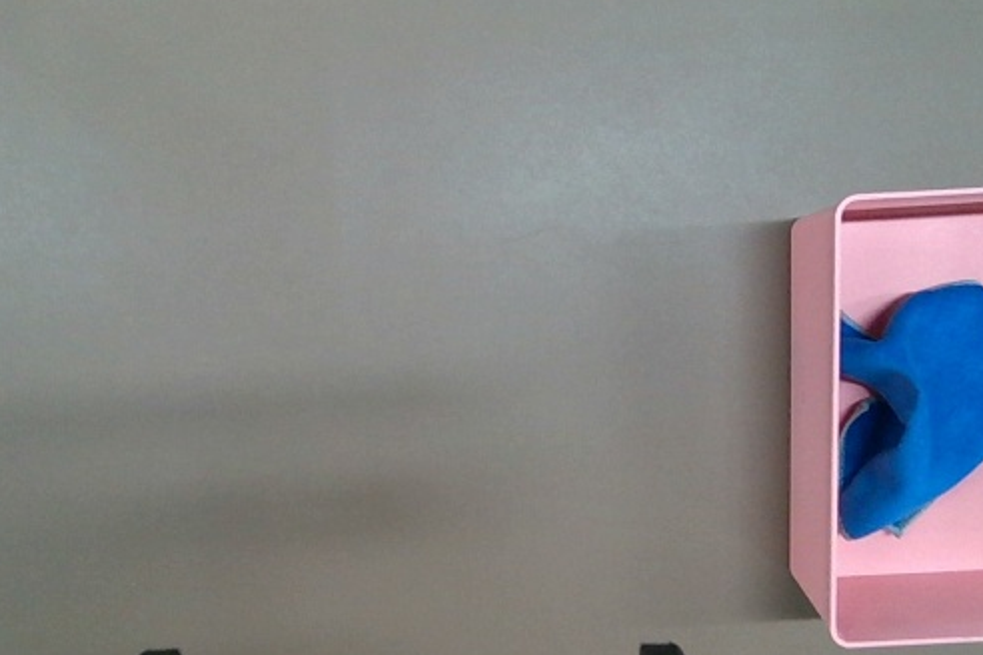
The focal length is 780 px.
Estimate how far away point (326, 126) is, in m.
0.61
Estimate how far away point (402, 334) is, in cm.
63.4
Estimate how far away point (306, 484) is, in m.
0.66
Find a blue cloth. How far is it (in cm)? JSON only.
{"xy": [948, 374], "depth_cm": 58.9}
